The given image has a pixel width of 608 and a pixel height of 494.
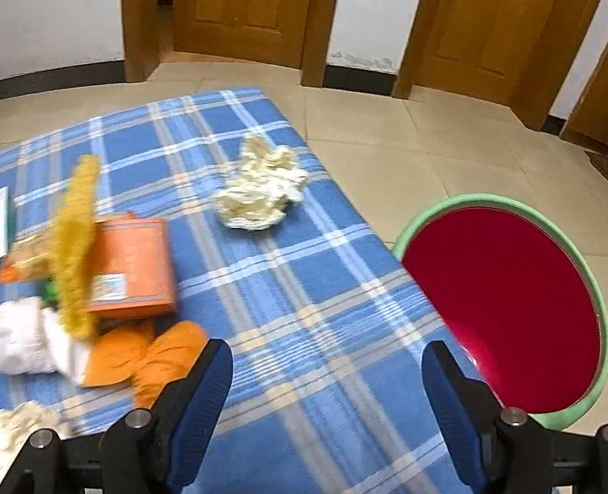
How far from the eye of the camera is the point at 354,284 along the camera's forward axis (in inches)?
9.20

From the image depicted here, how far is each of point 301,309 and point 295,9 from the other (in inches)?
70.21

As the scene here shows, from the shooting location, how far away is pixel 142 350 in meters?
0.170

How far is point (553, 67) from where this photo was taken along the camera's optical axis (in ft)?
4.955

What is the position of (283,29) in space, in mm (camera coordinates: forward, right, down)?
(1624, -124, -1109)

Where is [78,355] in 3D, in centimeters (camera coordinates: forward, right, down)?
(16.6, -12.5, 5.8)

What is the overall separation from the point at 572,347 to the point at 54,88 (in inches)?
88.96

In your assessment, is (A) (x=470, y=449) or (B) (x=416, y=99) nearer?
(A) (x=470, y=449)

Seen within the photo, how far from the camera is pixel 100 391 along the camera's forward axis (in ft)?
0.553

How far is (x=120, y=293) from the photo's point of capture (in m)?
0.157

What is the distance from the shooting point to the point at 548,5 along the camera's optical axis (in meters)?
1.377

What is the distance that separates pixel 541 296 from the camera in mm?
367

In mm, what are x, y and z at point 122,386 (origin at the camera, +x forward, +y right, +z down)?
(173, -102, 76)

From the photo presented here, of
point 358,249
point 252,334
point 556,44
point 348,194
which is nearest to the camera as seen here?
point 252,334

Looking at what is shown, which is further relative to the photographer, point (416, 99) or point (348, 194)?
point (416, 99)

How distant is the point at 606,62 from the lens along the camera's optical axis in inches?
53.11

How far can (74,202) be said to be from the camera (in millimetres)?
134

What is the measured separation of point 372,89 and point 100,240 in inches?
68.82

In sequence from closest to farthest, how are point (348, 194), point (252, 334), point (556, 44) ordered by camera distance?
point (252, 334), point (348, 194), point (556, 44)

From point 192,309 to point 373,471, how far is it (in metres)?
0.137

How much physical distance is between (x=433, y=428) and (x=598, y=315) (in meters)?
0.250

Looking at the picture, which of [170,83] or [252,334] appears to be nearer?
[252,334]

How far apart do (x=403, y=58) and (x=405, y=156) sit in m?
0.587
